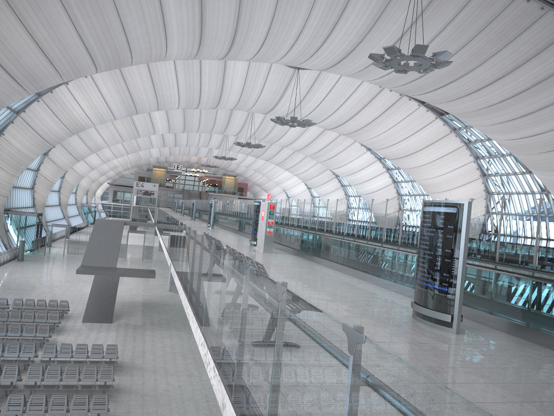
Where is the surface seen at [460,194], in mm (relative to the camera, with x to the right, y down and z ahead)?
(20305, -1525, 53038)

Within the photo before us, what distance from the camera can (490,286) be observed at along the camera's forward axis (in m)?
7.75

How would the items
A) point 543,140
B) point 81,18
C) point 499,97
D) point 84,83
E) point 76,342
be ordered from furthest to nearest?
point 84,83
point 543,140
point 499,97
point 81,18
point 76,342

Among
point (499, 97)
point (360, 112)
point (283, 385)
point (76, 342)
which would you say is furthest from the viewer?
point (360, 112)

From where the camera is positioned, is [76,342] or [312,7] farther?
[312,7]

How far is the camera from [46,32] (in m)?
23.7

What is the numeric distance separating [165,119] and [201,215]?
753 inches

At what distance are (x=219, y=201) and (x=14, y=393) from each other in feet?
108

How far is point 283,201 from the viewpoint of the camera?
83.2 ft

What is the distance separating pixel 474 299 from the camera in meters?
8.08

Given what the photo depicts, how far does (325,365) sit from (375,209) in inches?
531

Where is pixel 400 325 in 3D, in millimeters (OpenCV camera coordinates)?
(1785, 1706, 6958)

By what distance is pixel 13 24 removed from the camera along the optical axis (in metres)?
22.6

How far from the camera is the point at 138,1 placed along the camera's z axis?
942 inches

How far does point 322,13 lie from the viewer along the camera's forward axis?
2675cm

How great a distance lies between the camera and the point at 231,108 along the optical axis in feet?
163

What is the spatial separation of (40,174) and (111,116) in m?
19.6

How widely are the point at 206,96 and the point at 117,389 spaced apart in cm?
3369

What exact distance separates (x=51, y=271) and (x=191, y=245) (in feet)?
117

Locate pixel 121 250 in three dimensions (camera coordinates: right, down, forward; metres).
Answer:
(-16.01, 4.37, 49.38)

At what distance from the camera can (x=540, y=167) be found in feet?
126

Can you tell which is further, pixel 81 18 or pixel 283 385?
pixel 81 18

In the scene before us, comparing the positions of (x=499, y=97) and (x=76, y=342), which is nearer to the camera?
(x=76, y=342)
